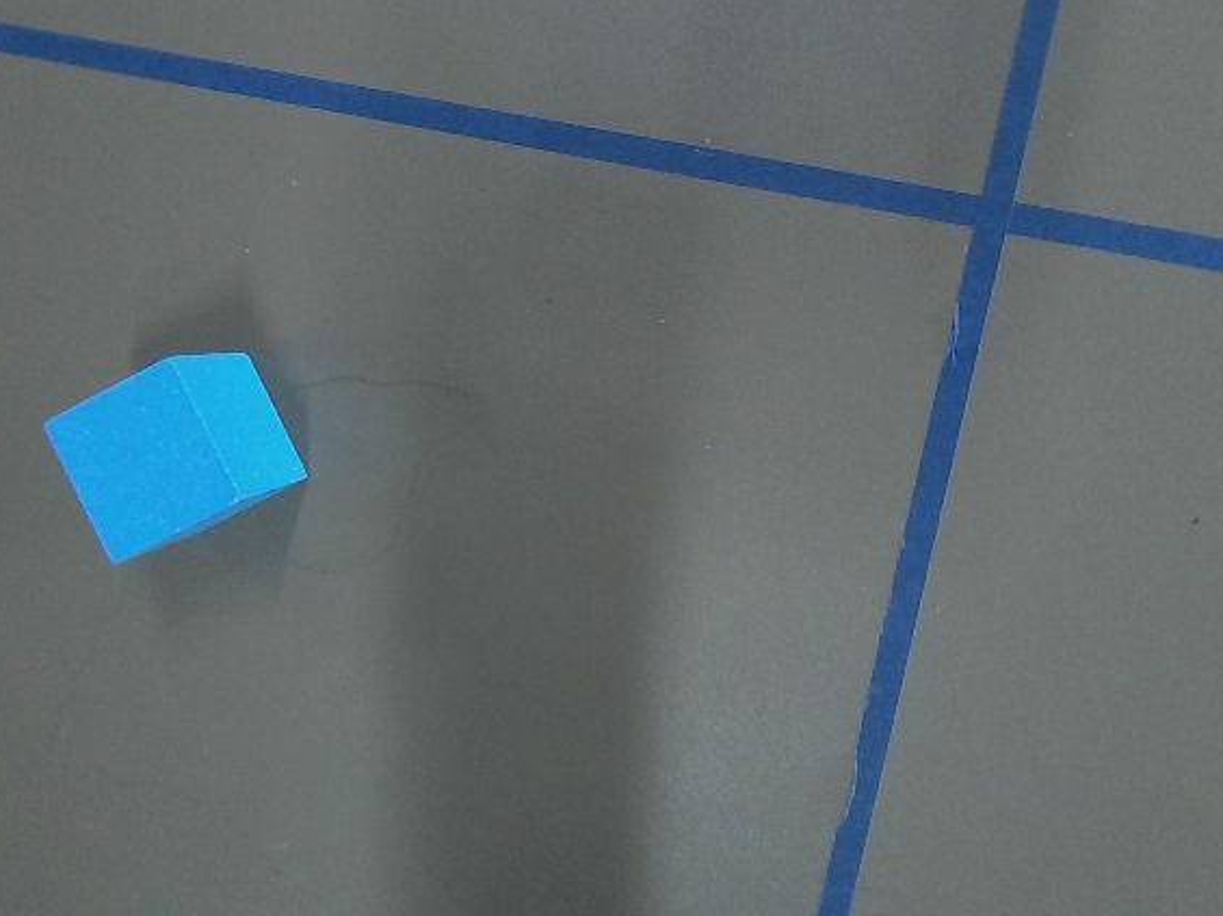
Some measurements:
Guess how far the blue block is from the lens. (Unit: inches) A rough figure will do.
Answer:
around 12 inches
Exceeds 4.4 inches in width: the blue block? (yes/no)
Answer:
no
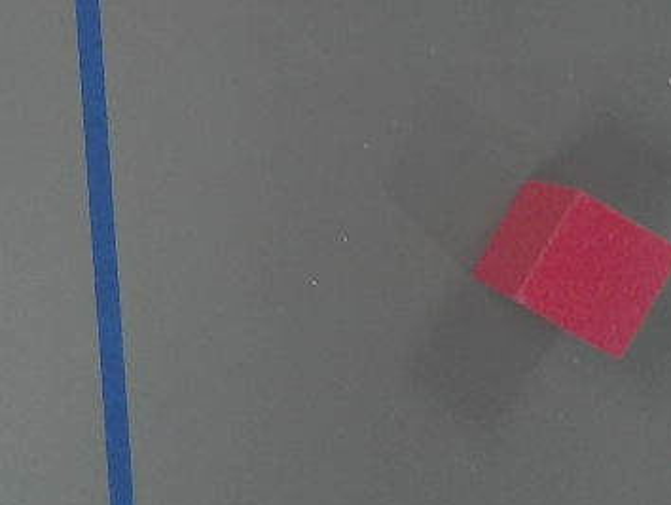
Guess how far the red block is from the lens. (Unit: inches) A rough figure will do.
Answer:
around 13 inches
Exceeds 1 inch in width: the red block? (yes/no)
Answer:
yes
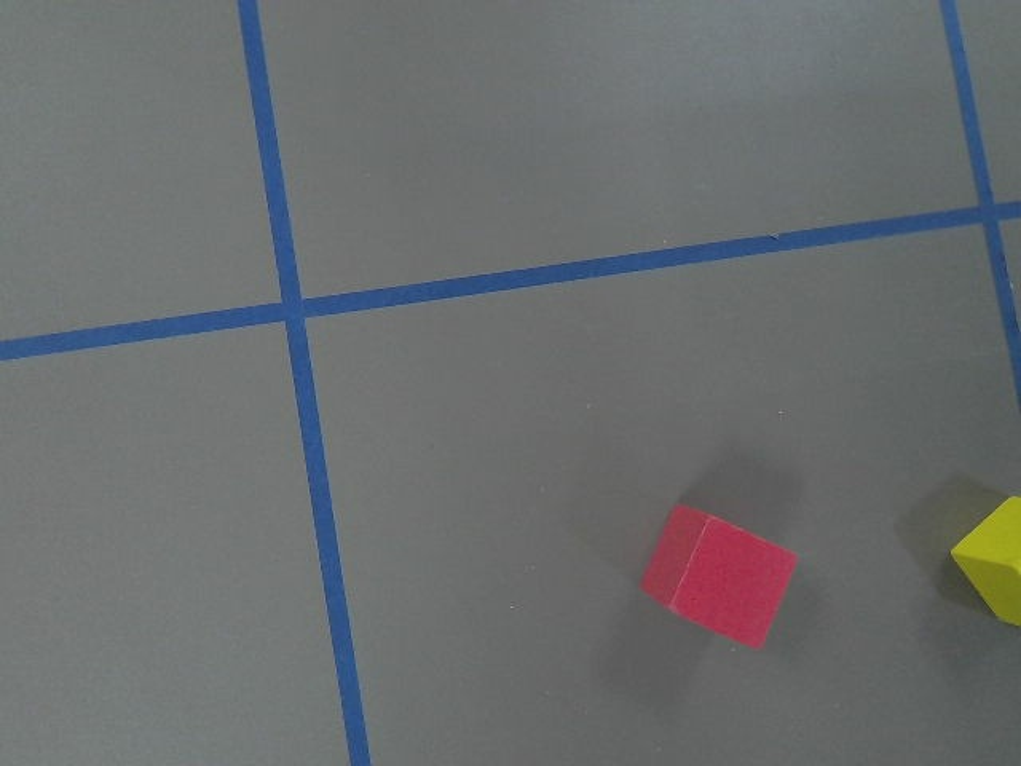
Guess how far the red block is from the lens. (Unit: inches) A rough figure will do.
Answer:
around 14 inches
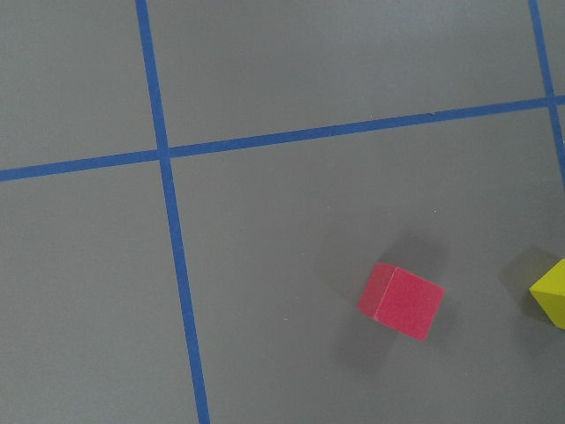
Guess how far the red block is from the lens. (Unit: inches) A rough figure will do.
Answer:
around 14 inches
